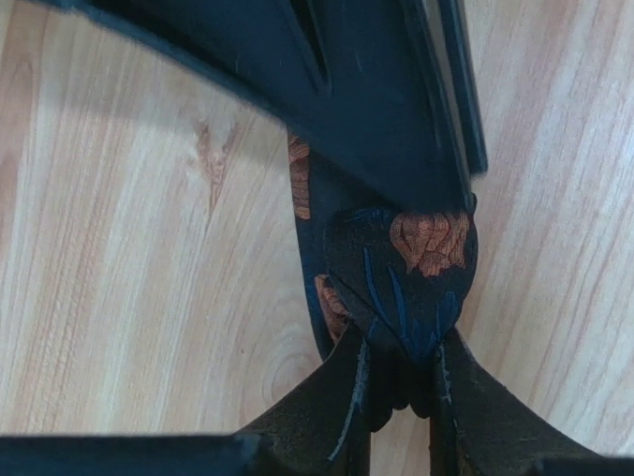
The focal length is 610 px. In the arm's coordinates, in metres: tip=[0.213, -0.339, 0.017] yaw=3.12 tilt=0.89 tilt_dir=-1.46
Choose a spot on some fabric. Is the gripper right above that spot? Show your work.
Fabric: at (389, 260)
Going straight down, the gripper lands at: (411, 324)
Gap right in the image ≈ -0.001 m
Gap up in the image ≈ 0.017 m
Image right, in the arm's axes = (cos(yaw), sin(yaw)) = (cos(3.12), sin(3.12)) = (-1.000, 0.022)
Image up, in the arm's axes = (-sin(yaw), cos(yaw)) = (-0.022, -1.000)
Move = gap right × image right + gap up × image up = -0.001 × (-1.000, 0.022) + 0.017 × (-0.022, -1.000) = (0.001, -0.017) m
Goal = tip + move = (0.213, -0.339) + (0.001, -0.017) = (0.214, -0.356) m
Length of the move = √(0.001² + (-0.017)²) = 0.017 m
Lined up (within 0.02 m)? 0.017 < 0.02, so yes
